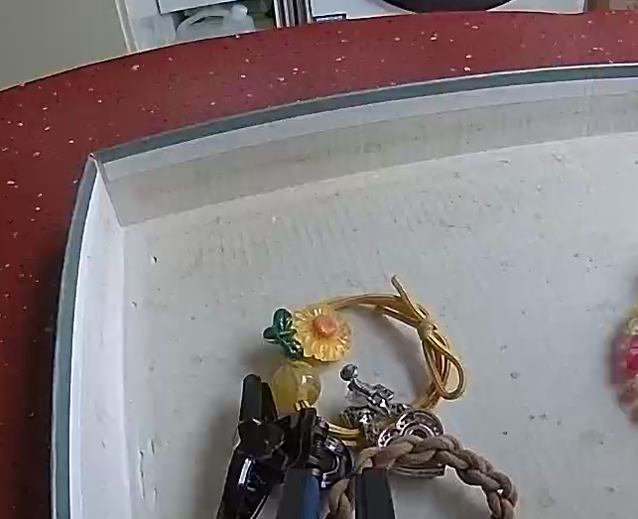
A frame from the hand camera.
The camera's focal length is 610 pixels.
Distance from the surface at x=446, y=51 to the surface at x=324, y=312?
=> 8.2in
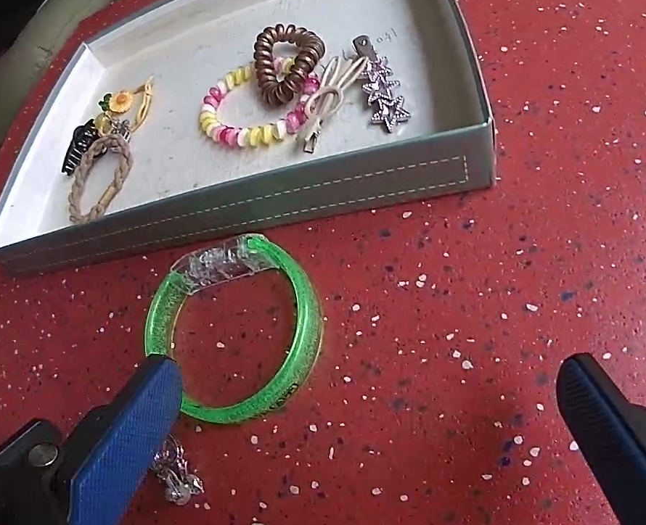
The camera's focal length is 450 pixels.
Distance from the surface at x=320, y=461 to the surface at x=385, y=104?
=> 5.9in
